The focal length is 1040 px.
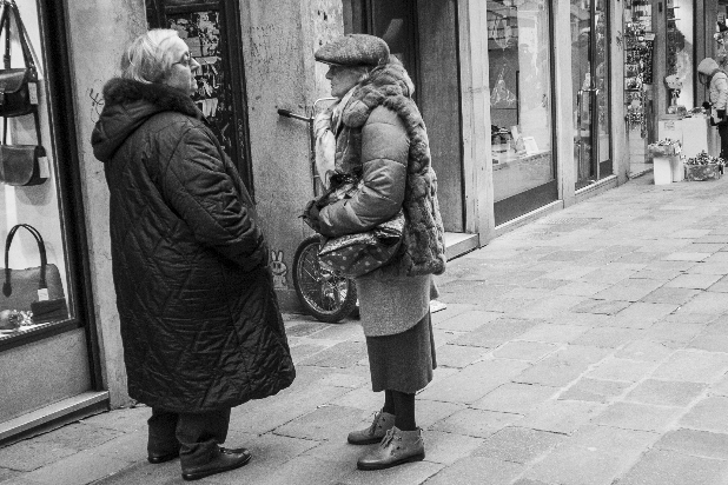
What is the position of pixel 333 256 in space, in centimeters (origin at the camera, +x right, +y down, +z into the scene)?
(-12, 5, 406)

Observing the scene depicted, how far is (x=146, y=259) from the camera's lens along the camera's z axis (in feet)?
13.6

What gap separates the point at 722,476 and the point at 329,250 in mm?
1762

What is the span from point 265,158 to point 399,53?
2567 millimetres

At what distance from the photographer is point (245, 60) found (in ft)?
24.3

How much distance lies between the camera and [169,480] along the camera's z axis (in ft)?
14.4

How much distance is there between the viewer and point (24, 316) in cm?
541

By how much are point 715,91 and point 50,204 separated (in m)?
10.9

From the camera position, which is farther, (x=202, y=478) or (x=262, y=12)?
(x=262, y=12)

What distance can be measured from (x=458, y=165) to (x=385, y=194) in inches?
224

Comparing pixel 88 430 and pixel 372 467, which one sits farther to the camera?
pixel 88 430

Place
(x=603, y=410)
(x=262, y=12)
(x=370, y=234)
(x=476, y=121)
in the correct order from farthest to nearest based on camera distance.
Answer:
(x=476, y=121) → (x=262, y=12) → (x=603, y=410) → (x=370, y=234)

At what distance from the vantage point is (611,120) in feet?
44.4

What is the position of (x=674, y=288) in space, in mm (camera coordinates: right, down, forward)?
(2216, 332, 7385)

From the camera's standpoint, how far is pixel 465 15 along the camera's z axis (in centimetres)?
941

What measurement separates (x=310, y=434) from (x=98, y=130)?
5.53 ft

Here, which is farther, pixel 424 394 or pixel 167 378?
pixel 424 394

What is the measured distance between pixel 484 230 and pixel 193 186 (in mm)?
5997

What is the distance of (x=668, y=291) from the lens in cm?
732

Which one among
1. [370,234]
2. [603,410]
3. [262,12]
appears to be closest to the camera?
[370,234]

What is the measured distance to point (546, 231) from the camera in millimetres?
10367

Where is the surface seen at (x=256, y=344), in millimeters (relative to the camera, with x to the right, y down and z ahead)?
(-438, 414, 4243)

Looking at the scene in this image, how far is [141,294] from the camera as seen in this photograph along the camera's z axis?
13.7ft
